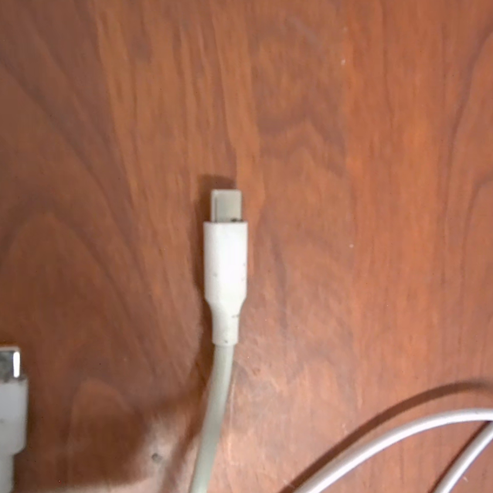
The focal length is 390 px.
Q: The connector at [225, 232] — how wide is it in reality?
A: About 1.1 cm.
